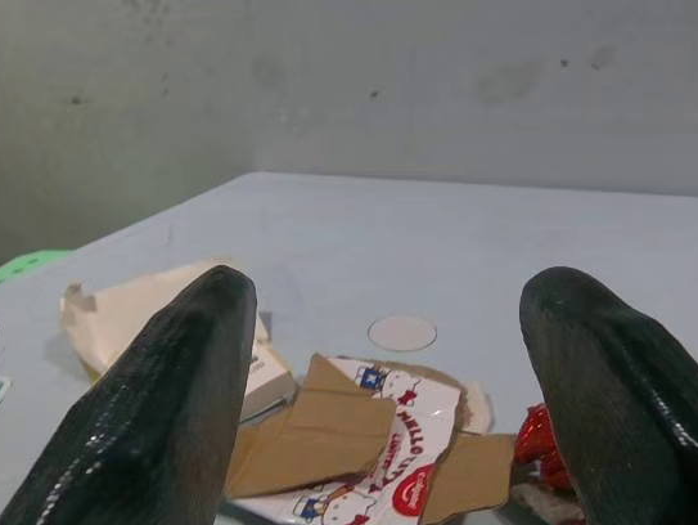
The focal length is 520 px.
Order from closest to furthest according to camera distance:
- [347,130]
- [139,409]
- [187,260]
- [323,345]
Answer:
[139,409]
[323,345]
[187,260]
[347,130]

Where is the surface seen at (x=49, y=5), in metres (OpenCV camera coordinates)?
(-0.502, -0.430, 0.865)

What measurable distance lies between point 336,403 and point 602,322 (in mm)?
224

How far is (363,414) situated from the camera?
27.5 cm

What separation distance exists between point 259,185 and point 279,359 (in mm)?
545

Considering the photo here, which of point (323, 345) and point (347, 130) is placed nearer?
point (323, 345)

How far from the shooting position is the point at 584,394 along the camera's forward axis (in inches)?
3.06

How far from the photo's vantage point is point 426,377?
0.304 m

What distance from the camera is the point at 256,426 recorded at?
0.283 meters

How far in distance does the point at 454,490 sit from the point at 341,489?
5.2 centimetres

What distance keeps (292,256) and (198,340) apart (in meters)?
0.446

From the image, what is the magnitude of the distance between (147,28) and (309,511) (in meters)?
0.842

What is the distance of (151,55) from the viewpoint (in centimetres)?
85.1

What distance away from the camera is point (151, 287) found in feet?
1.230

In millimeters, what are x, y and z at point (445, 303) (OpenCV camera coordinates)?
(76, 33, 414)

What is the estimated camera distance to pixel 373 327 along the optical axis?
0.387 meters

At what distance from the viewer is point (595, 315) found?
0.078 meters

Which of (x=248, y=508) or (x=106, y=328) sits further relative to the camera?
(x=106, y=328)

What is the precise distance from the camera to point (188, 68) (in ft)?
2.774

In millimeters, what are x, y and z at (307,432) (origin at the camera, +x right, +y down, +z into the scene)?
(-22, 88, 266)

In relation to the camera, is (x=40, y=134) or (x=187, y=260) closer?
(x=187, y=260)

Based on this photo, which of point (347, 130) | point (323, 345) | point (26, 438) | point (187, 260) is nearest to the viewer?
point (26, 438)

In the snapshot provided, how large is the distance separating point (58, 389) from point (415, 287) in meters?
0.272
